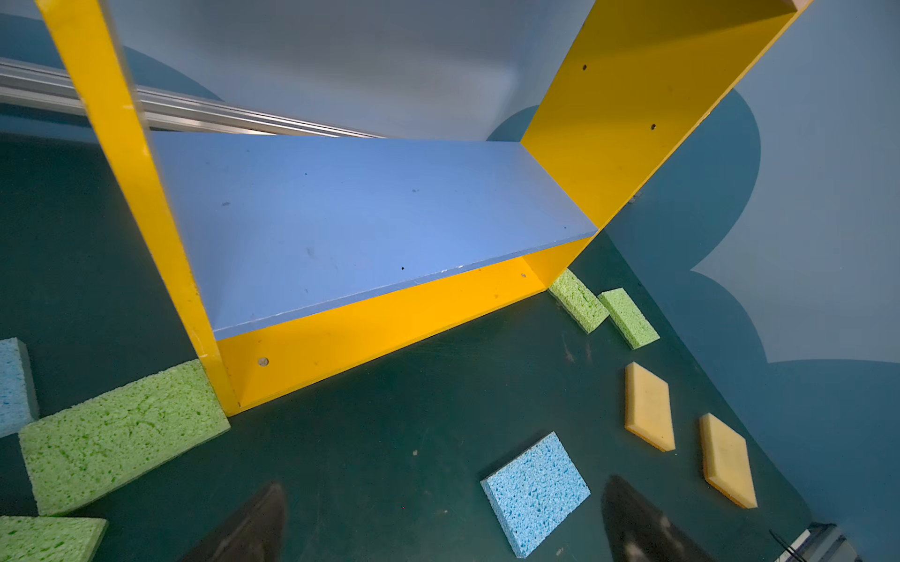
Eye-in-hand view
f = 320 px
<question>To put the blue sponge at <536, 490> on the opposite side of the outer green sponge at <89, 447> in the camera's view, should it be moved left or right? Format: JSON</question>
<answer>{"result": "left"}</answer>
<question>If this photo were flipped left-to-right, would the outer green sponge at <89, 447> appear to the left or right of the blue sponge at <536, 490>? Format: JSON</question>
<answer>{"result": "right"}</answer>
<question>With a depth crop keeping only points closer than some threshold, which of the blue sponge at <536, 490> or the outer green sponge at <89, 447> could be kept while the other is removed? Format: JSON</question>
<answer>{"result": "the outer green sponge"}</answer>
